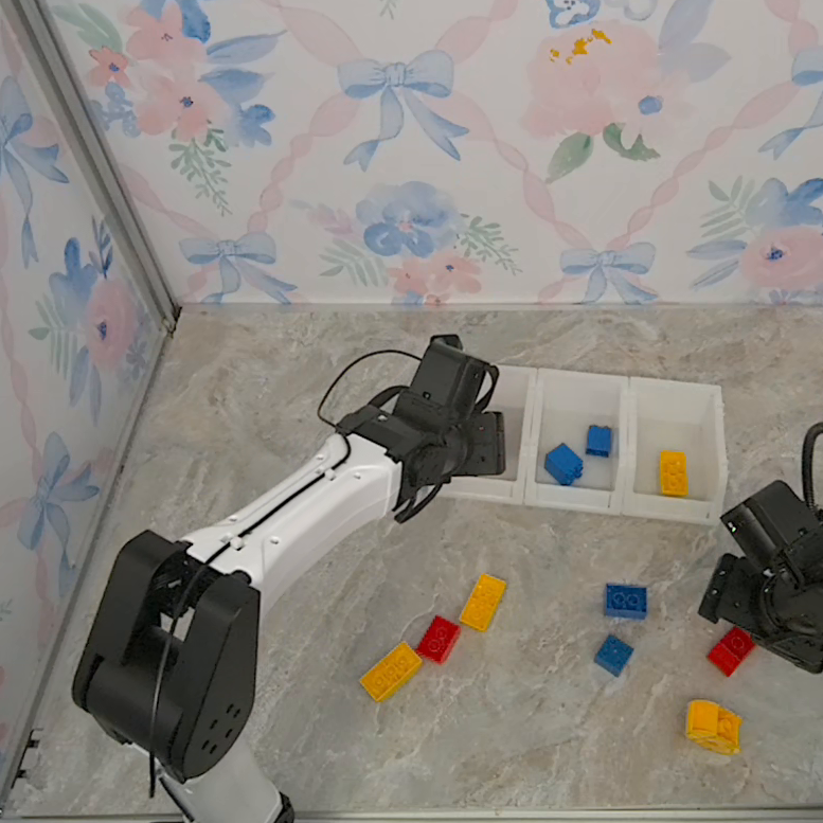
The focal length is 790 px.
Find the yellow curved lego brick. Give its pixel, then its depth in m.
(675, 469), 1.027 m
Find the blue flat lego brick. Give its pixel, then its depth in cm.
(622, 602), 91.4 cm
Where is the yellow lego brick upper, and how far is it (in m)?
(483, 604), 0.911 m
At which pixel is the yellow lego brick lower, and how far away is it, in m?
(381, 680), 0.856 m
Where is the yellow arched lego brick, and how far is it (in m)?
(708, 723), 0.807 m
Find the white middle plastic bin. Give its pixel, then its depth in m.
(579, 422), 1.088 m
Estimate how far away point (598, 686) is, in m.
0.870
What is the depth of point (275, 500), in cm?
54.3
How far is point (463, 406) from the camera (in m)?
0.717
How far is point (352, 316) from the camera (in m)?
1.222
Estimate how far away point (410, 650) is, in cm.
87.3
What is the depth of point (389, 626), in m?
0.914
